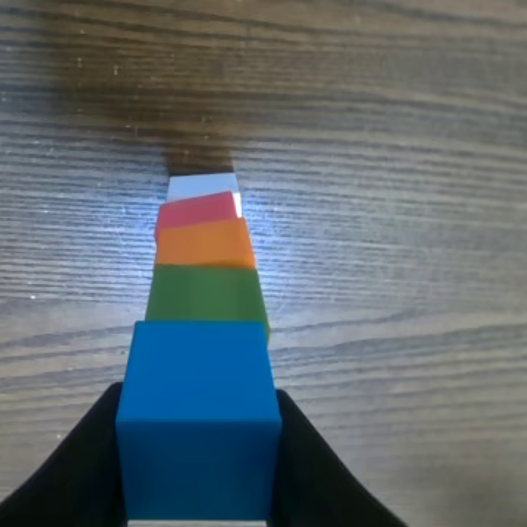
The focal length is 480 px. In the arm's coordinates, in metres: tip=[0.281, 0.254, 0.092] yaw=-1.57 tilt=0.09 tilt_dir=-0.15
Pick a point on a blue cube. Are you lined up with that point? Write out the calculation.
Blue cube: pixel (199, 422)
Going straight down, the gripper lands at: (196, 415)
Error right in the image ≈ 0.000 m
Error up in the image ≈ 0.014 m
Image right, in the arm's axes = (cos(yaw), sin(yaw)) = (cos(-1.57), sin(-1.57)) = (0.001, -1.000)
Image up, in the arm's axes = (-sin(yaw), cos(yaw)) = (1.000, 0.001)
Move = error right * image right + error up * image up = 0.000 * (0.001, -1.000) + 0.014 * (1.000, 0.001) = (0.014, 0.000) m
Target = tip + move = (0.281, 0.254) + (0.014, 0.000) = (0.295, 0.254) m
Distance to move = sqrt(0.014^2 + 0.000^2) = 0.014 m
Lined up (within 0.02 m)? 0.014 < 0.02, so yes
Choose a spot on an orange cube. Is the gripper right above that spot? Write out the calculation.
Orange cube: pixel (212, 243)
Going straight down, the gripper lands at: (196, 415)
Error right in the image ≈ 0.004 m
Error up in the image ≈ 0.023 m
Image right, in the arm's axes = (cos(yaw), sin(yaw)) = (cos(-1.57), sin(-1.57)) = (0.001, -1.000)
Image up, in the arm's axes = (-sin(yaw), cos(yaw)) = (1.000, 0.001)
Move = error right * image right + error up * image up = 0.004 * (0.001, -1.000) + 0.023 * (1.000, 0.001) = (0.023, -0.004) m
Target = tip + move = (0.281, 0.254) + (0.023, -0.004) = (0.304, 0.250) m
Distance to move = sqrt(0.023^2 + (-0.004)^2) = 0.023 m
Lined up (within 0.02 m)? 0.023 >= 0.02, so no
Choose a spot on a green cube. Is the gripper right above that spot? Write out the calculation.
Green cube: pixel (199, 293)
Going straight down, the gripper lands at: (196, 415)
Error right in the image ≈ 0.000 m
Error up in the image ≈ 0.018 m
Image right, in the arm's axes = (cos(yaw), sin(yaw)) = (cos(-1.57), sin(-1.57)) = (0.001, -1.000)
Image up, in the arm's axes = (-sin(yaw), cos(yaw)) = (1.000, 0.001)
Move = error right * image right + error up * image up = 0.000 * (0.001, -1.000) + 0.018 * (1.000, 0.001) = (0.018, 0.000) m
Target = tip + move = (0.281, 0.254) + (0.018, 0.000) = (0.299, 0.254) m
Distance to move = sqrt(0.018^2 + 0.000^2) = 0.018 m
Lined up (within 0.02 m)? 0.018 < 0.02, so yes
